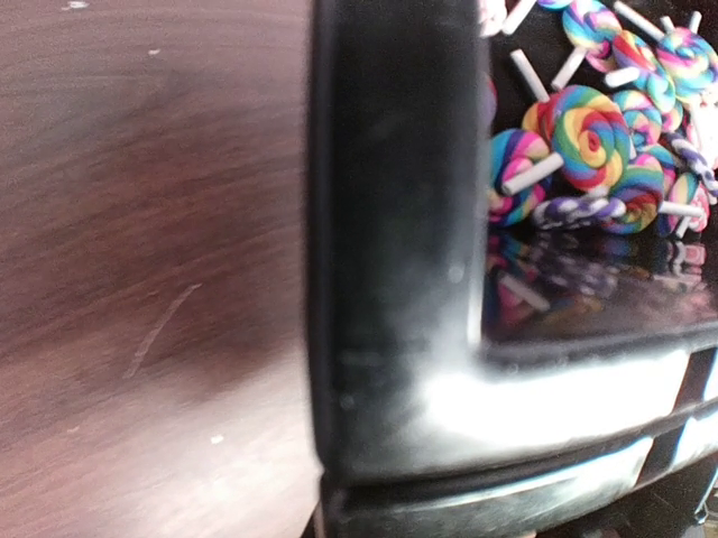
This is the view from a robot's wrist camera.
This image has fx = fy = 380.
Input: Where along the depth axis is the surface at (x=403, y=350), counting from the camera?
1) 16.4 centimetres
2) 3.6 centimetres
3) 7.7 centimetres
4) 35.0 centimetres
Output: 2) 3.6 centimetres
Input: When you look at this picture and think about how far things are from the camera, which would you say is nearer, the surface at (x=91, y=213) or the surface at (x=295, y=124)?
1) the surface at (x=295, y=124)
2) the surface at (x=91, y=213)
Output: 2) the surface at (x=91, y=213)
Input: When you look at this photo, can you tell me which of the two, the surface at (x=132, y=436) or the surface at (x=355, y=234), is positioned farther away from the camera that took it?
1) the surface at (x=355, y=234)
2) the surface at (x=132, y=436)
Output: 2) the surface at (x=132, y=436)
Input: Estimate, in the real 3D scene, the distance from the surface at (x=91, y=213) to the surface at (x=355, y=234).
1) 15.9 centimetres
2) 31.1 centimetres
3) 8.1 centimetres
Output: 1) 15.9 centimetres
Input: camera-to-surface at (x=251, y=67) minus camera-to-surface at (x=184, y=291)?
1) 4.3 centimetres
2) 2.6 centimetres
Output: 2) 2.6 centimetres
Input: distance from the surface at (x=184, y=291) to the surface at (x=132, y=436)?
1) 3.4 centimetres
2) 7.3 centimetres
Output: 2) 7.3 centimetres
